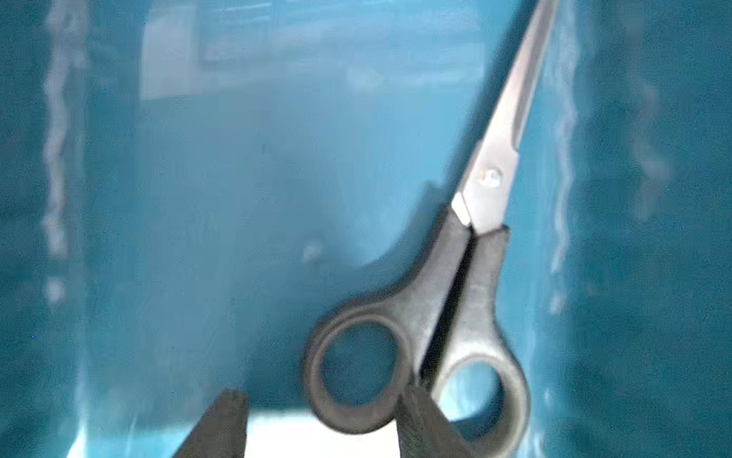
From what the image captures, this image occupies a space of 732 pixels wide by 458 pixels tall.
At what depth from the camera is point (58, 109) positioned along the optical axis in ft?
0.29

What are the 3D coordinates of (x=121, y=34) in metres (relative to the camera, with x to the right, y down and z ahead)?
(-0.066, -0.049, 0.088)

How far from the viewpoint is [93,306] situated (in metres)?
0.10

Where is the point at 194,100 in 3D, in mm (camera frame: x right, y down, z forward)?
(-47, -33, 92)

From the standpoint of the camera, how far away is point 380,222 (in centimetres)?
10.1

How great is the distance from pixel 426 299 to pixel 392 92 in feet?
0.17

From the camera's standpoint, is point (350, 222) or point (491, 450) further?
point (350, 222)

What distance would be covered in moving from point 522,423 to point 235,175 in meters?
0.10

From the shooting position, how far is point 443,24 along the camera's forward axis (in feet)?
0.31

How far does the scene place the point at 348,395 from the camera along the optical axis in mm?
103

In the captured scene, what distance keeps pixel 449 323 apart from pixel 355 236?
0.03 m

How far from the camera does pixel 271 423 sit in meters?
0.10

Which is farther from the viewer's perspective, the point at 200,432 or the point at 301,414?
the point at 301,414

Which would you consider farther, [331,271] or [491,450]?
[331,271]

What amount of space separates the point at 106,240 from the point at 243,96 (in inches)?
2.15

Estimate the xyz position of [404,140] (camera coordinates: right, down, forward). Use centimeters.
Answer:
(1.0, -2.3, 9.9)

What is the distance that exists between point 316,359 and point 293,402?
0.048ft

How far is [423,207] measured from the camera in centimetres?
10.2

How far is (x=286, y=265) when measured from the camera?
3.96 inches

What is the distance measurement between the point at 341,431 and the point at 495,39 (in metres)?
0.11

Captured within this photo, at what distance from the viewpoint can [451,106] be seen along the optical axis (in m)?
0.10
